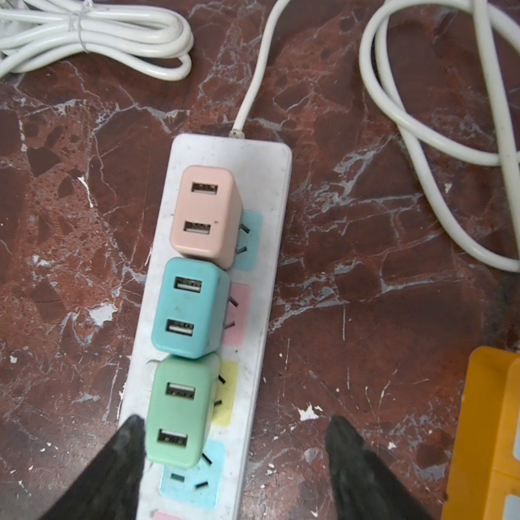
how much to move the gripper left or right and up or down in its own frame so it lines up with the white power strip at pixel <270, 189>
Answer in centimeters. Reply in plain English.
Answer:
To center the white power strip at pixel <270, 189> on the tool axis, the gripper moves 2.6 cm right and 4.4 cm up.
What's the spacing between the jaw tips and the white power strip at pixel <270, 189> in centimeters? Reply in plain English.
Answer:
About 12.7 cm straight-line.
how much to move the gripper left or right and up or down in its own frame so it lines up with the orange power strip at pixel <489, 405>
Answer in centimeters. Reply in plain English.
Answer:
It's 14.0 cm right and 4.8 cm down in the gripper's frame.
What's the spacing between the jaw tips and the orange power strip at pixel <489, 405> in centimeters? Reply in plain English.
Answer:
About 15.4 cm straight-line.
